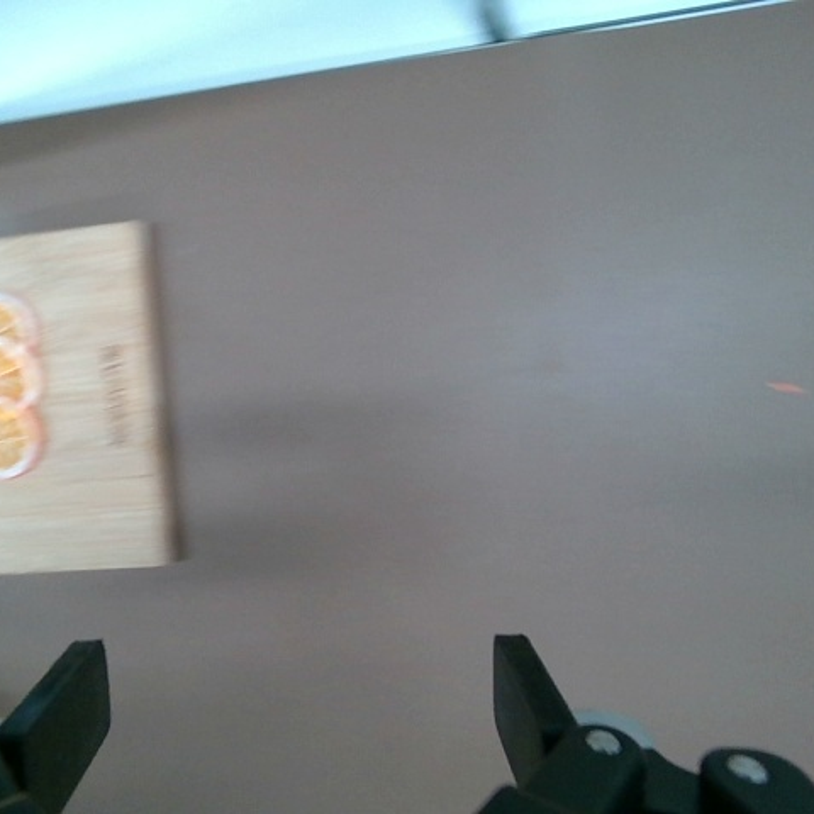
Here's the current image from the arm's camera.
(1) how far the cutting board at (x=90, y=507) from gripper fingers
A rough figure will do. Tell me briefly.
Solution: My estimate: 13 in.
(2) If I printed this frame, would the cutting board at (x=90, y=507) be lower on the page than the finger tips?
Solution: No.
